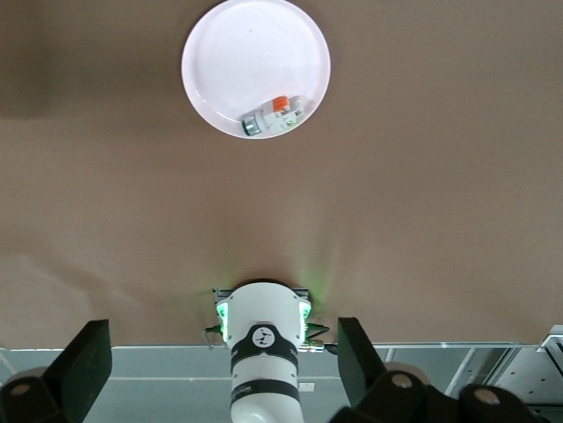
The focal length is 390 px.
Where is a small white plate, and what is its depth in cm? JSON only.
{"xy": [255, 50], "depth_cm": 47.7}
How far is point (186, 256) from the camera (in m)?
0.708
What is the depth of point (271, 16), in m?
0.452
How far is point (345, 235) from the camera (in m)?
0.672
